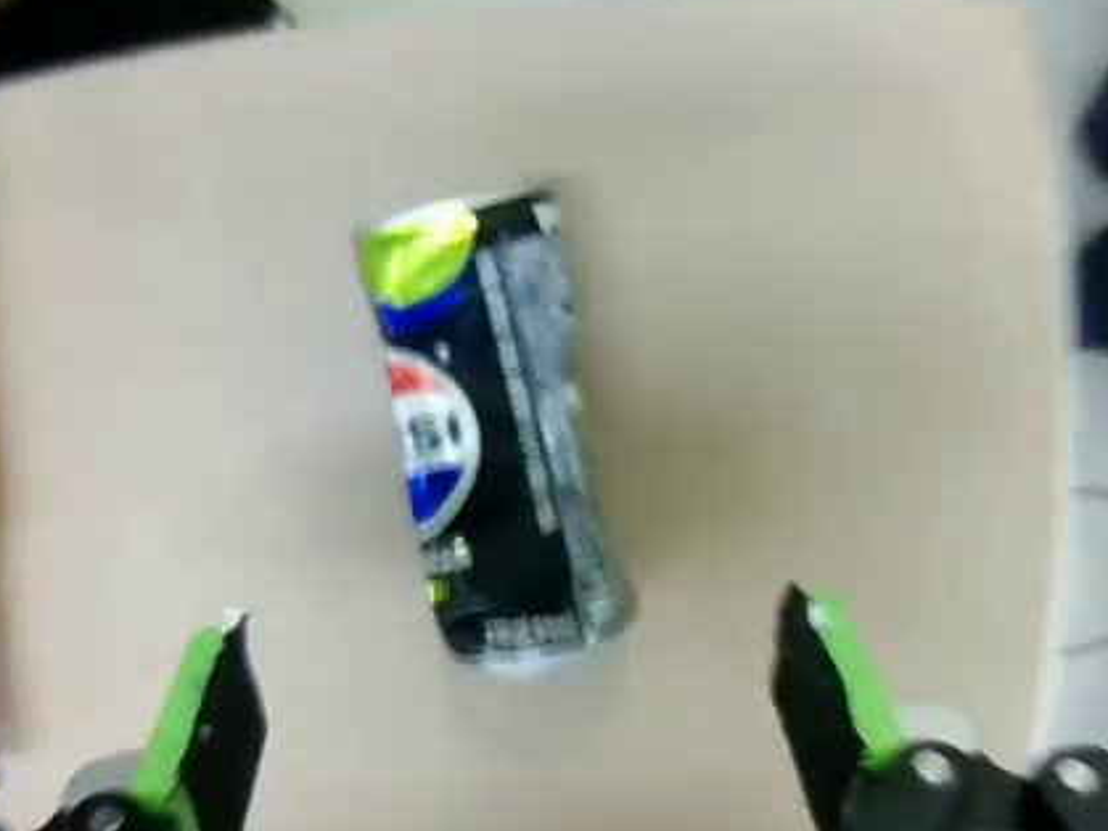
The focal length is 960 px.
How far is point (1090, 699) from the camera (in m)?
1.117
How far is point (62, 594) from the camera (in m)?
0.282
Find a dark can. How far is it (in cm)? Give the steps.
Pixel: (466, 281)
Edges: (452, 202), (536, 657)
Apparent size = √((536 - 452)² + (657 - 202)²) = 463 px
Physical size ≈ 10.8 cm
Distance = focal length × physical size / apparent size = 960 × 10.8 / 463 = 22.4 cm
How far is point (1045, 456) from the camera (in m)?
0.256
